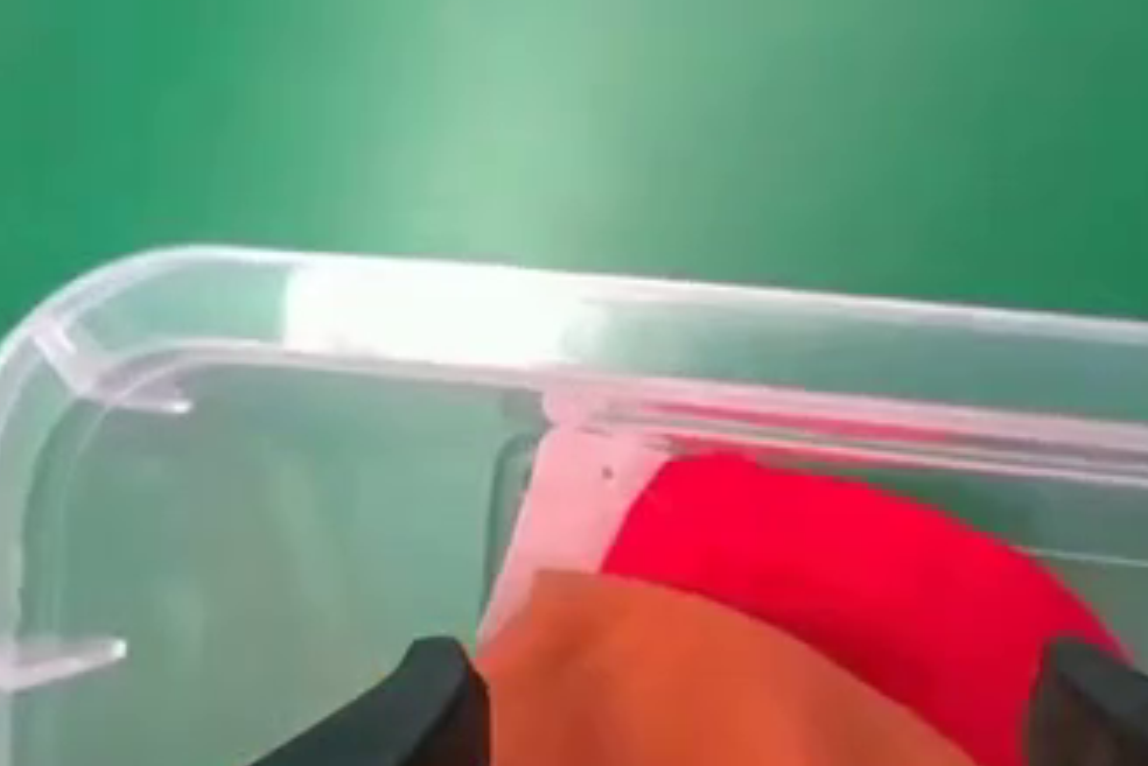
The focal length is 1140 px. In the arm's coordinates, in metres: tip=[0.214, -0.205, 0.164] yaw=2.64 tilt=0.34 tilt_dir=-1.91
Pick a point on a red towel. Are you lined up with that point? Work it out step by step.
Red towel: pixel (880, 575)
Where the gripper would land: (735, 584)
Error right in the picture ≈ 0.029 m
Error up in the picture ≈ 0.002 m
Picture right, in the arm's axes = (cos(yaw), sin(yaw)) = (cos(2.64), sin(2.64)) = (-0.877, 0.481)
Picture up, in the arm's axes = (-sin(yaw), cos(yaw)) = (-0.481, -0.877)
Move = error right × picture right + error up × picture up = 0.029 × (-0.877, 0.481) + 0.002 × (-0.481, -0.877) = (-0.026, 0.012) m
New position = tip + move = (0.214, -0.205) + (-0.026, 0.012) = (0.188, -0.193) m
Length of the move = √((-0.026)² + 0.012²) = 0.029 m
Lined up (within 0.02 m)? 0.029 ≥ 0.02, so no
